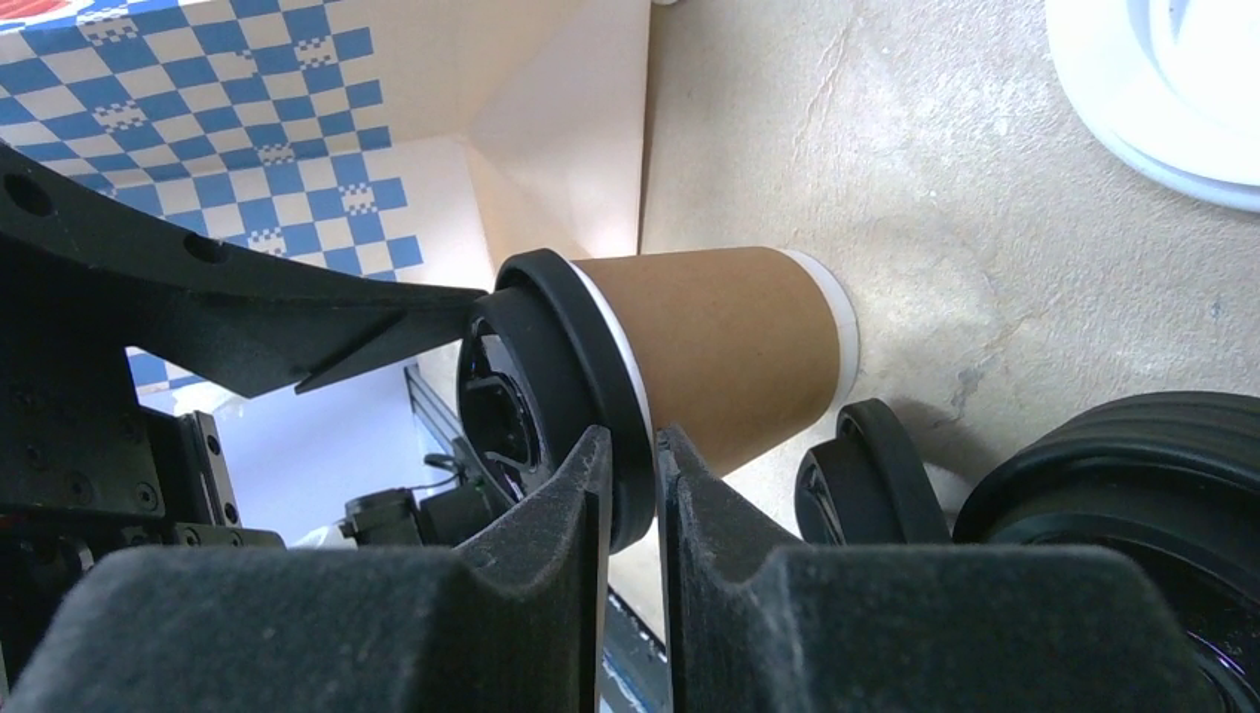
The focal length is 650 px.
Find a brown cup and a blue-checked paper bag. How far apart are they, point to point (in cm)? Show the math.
Brown cup: at (733, 323), depth ≈ 17.5 cm
Blue-checked paper bag: at (391, 140), depth ≈ 25.2 cm
Offset in the image plane ≈ 14.5 cm
Depth offset = 25.2 - 17.5 = 7.7 cm
Straight-line distance = √(offset in the image plane² + depth offset²) = √(14.5² + 7.7²) = 16.4 cm
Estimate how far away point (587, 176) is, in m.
0.277
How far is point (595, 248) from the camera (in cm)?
29.9
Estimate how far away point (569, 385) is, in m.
0.149
